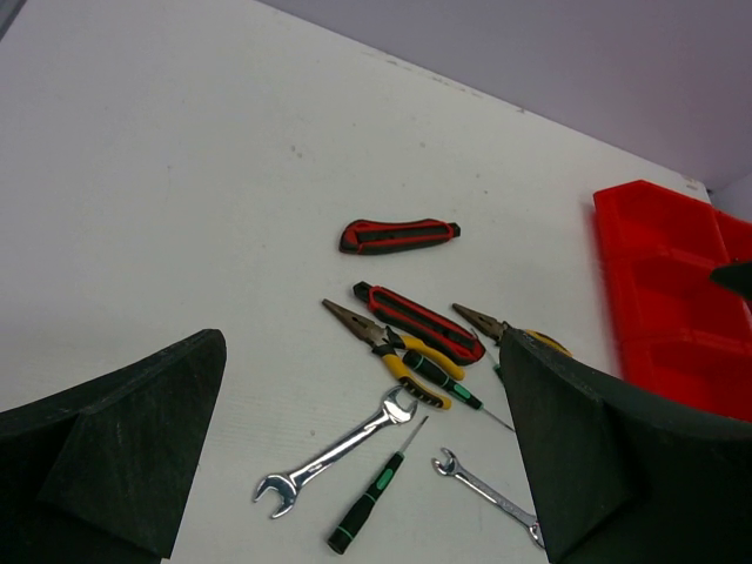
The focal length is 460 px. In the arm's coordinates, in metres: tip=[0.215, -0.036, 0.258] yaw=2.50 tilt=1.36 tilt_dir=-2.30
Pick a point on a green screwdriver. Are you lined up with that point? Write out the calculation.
Green screwdriver: at (343, 535)
Where the gripper would land, going straight down: (248, 445)
Offset right in the picture ≈ 0.081 m
Offset up in the picture ≈ -0.067 m
Picture right, in the arm's axes = (cos(yaw), sin(yaw)) = (cos(2.50), sin(2.50)) = (-0.801, 0.598)
Picture up, in the arm's axes = (-sin(yaw), cos(yaw)) = (-0.598, -0.801)
Move = offset right * picture right + offset up * picture up = 0.081 * (-0.801, 0.598) + (-0.067) * (-0.598, -0.801) = (-0.025, 0.102) m
Goal = tip + move = (0.215, -0.036) + (-0.025, 0.102) = (0.190, 0.066) m
Distance to move = sqrt((-0.025)^2 + 0.102^2) = 0.105 m
Lined up (within 0.02 m)? 0.105 >= 0.02, so no
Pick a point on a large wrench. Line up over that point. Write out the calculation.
Large wrench: at (288, 482)
Where the gripper would land, going straight down: (248, 445)
Offset right in the picture ≈ 0.035 m
Offset up in the picture ≈ -0.028 m
Picture right, in the arm's axes = (cos(yaw), sin(yaw)) = (cos(2.50), sin(2.50)) = (-0.801, 0.598)
Picture up, in the arm's axes = (-sin(yaw), cos(yaw)) = (-0.598, -0.801)
Move = offset right * picture right + offset up * picture up = 0.035 * (-0.801, 0.598) + (-0.028) * (-0.598, -0.801) = (-0.011, 0.043) m
Goal = tip + move = (0.215, -0.036) + (-0.011, 0.043) = (0.204, 0.007) m
Distance to move = sqrt((-0.011)^2 + 0.043^2) = 0.044 m
Lined up to begin with (within 0.02 m)? 0.044 >= 0.02, so no
